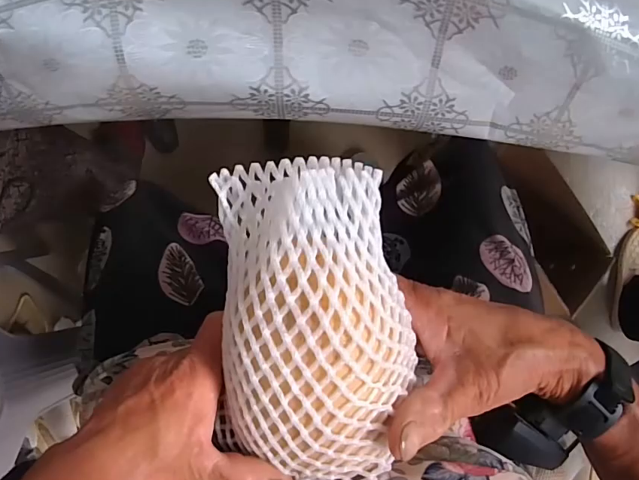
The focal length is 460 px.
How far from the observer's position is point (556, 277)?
0.854m

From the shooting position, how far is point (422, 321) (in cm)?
22.0

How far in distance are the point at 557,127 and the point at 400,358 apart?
0.179m

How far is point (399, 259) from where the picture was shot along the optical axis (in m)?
0.438

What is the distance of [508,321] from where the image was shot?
218 millimetres

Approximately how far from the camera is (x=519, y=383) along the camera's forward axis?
0.206 m

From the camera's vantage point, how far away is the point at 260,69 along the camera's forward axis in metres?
0.237

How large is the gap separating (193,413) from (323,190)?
0.115 m

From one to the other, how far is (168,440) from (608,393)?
0.760 feet

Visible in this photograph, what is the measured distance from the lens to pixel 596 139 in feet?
0.856

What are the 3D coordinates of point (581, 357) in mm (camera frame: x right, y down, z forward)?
(141, 55, 210)

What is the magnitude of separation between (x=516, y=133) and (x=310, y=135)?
65.7cm

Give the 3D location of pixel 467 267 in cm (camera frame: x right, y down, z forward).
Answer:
(13.1, 2.1, 39.4)

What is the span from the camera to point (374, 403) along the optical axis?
187mm

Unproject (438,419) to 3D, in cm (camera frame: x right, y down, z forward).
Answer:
(5.5, 7.6, 19.0)

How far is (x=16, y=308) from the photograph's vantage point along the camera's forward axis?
855mm
